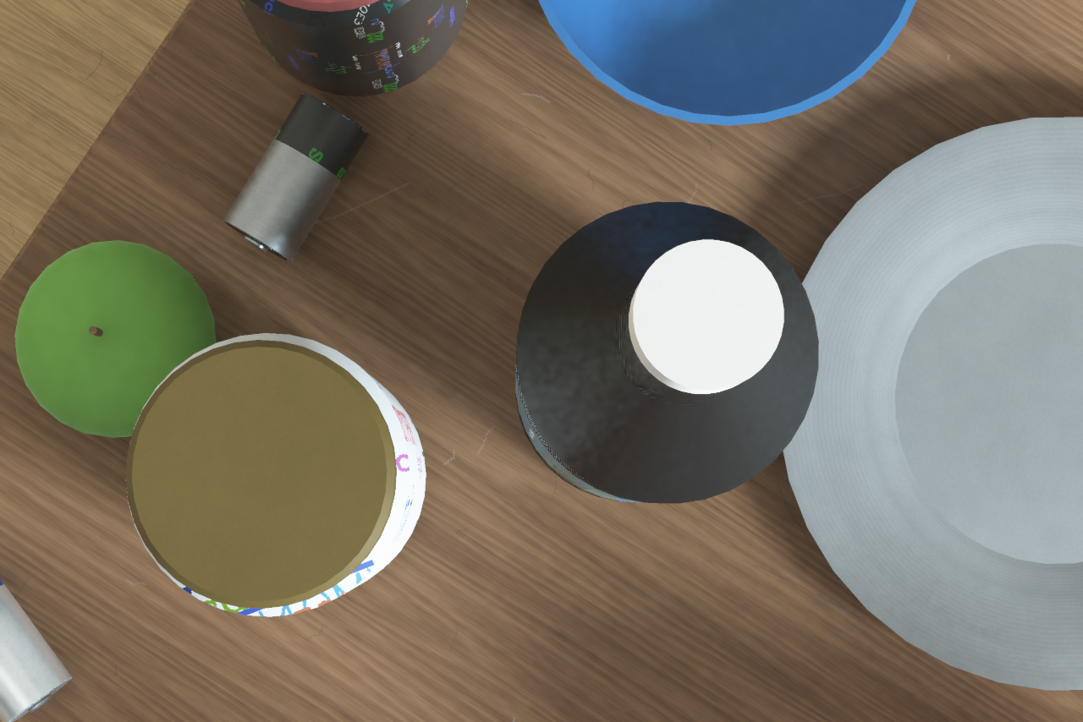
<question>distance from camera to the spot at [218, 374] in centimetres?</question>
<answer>59.3</answer>
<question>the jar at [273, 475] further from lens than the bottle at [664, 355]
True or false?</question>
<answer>true</answer>
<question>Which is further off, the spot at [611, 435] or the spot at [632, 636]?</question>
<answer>spot at [632, 636]</answer>
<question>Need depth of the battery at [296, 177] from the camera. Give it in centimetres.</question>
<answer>71.3</answer>
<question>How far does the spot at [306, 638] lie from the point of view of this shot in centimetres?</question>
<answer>73.0</answer>
